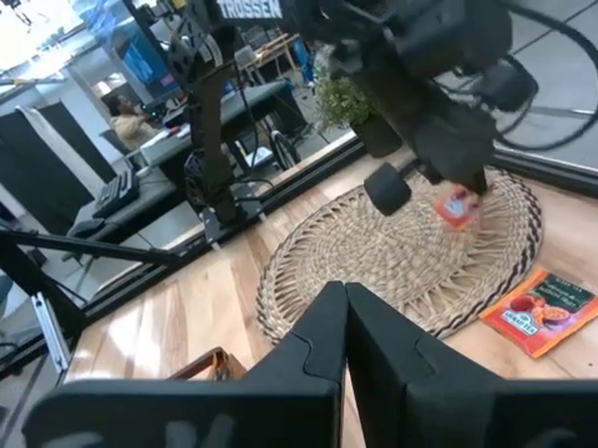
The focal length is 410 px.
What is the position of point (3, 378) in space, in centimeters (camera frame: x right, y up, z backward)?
(-56.6, -29.7, -77.3)

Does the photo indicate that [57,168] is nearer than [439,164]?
No

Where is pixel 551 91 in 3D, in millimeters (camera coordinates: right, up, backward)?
(1757, 923, -2777)

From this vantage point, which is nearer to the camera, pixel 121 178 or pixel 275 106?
pixel 275 106

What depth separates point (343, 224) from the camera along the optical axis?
0.621 meters

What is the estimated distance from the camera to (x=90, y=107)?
440.3cm

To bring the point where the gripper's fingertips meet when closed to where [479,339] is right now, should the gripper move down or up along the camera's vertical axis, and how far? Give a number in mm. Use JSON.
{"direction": "down", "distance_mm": 82}

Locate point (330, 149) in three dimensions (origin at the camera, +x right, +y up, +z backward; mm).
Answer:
(70, 162, -891)

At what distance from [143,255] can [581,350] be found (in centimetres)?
69.0

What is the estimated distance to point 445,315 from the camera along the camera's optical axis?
0.384 metres

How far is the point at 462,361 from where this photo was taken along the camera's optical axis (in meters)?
0.064

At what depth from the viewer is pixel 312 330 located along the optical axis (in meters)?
0.076

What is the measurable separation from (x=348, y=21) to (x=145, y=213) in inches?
36.44

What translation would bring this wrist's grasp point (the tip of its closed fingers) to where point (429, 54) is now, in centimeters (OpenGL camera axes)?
(8.7, 14.9, -19.8)

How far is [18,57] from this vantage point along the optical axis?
413.6cm

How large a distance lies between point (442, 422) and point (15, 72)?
5.280 metres

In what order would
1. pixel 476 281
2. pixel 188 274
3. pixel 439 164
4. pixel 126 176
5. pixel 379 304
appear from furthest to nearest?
1. pixel 126 176
2. pixel 188 274
3. pixel 476 281
4. pixel 439 164
5. pixel 379 304

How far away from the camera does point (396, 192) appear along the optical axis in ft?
1.361

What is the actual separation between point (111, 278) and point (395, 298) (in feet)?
2.289

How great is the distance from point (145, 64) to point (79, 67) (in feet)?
12.347

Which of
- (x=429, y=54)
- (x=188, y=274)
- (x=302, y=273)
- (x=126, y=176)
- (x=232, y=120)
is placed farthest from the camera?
(x=126, y=176)

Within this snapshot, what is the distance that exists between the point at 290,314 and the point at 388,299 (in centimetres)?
12.8

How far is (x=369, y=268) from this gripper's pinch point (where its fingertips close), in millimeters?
400

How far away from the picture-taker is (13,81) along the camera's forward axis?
416.5 cm

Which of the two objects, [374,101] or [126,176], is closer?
[374,101]

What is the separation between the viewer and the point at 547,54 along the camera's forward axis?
331.0 centimetres

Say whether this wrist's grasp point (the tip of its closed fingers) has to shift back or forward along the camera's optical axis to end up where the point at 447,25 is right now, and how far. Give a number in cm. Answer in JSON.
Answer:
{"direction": "forward", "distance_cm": 18.0}
